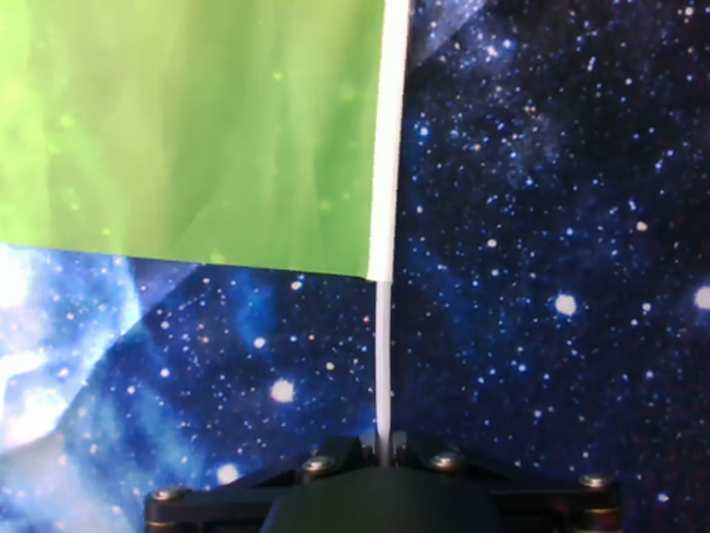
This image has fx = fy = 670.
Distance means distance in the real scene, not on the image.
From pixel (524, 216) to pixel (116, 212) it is 153 mm.
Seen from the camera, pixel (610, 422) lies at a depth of 256 mm.
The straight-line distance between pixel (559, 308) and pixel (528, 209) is 40 mm.
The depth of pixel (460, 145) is 250 mm.
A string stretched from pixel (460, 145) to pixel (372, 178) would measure 36 mm.
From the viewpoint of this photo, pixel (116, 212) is 256 mm away.
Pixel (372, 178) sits 251 mm from the camera.
